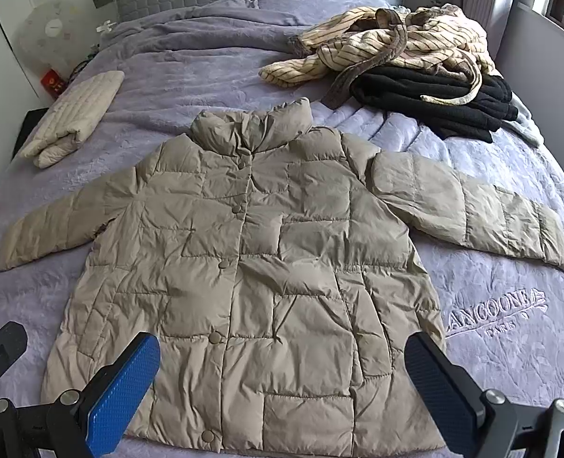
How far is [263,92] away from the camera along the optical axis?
2.458 ft

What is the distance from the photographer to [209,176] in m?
0.508

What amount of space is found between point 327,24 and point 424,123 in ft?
1.462

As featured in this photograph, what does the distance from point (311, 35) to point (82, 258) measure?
86.7 centimetres

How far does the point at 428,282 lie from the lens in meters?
0.343

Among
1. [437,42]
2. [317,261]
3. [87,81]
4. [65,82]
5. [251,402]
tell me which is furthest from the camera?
[65,82]

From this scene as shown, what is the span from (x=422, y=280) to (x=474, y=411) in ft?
1.044

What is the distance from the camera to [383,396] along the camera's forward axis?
0.260 metres

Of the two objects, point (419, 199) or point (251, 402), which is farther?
point (419, 199)

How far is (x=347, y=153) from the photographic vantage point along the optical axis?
1.566 feet

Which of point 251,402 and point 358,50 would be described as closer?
point 251,402

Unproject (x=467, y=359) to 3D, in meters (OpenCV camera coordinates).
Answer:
(0.245, 0.165, 0.294)

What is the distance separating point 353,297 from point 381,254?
79 mm

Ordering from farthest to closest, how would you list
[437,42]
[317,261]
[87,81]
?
1. [87,81]
2. [437,42]
3. [317,261]

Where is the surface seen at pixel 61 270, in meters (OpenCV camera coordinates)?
(-0.449, 0.072, 0.458)

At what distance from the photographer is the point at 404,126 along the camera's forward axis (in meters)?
0.592

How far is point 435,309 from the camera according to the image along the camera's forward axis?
31.7 centimetres

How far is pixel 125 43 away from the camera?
1071 millimetres

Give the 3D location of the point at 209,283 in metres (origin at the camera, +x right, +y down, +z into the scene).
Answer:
(-0.092, 0.068, 0.352)

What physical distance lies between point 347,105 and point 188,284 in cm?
56.0

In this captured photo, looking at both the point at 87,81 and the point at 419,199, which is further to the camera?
the point at 87,81

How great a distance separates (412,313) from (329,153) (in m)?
0.295

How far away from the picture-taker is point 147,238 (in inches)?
16.65
